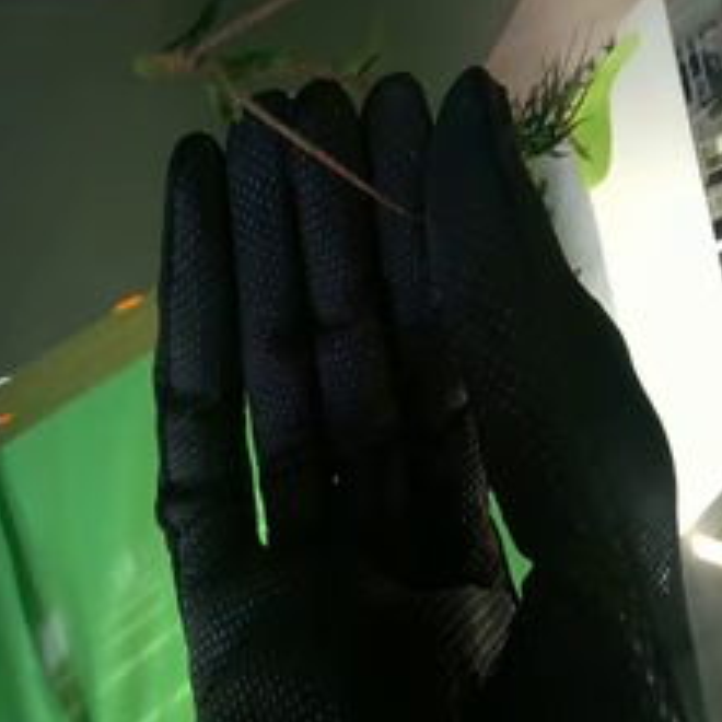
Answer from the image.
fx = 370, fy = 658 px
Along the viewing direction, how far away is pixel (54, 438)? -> From the lens, pixel (54, 438) is about 1100mm away.
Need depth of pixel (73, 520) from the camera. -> Pixel (73, 520) has a depth from the camera of 1106mm.
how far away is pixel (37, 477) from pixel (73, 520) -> The distance from pixel (73, 520) to pixel (37, 477) is 124mm.
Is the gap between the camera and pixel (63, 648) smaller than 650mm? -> no
